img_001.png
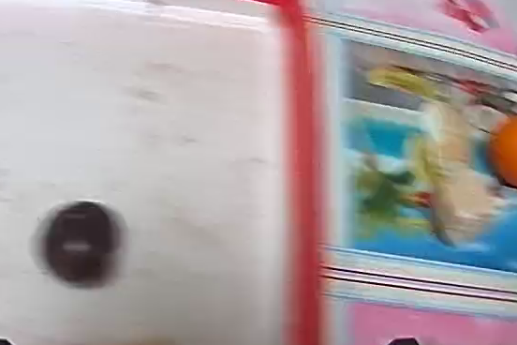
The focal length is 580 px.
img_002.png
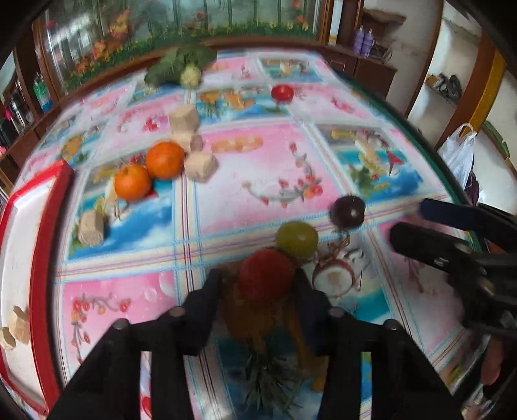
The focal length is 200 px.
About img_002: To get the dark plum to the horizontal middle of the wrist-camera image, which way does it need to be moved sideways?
left
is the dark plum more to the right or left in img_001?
left
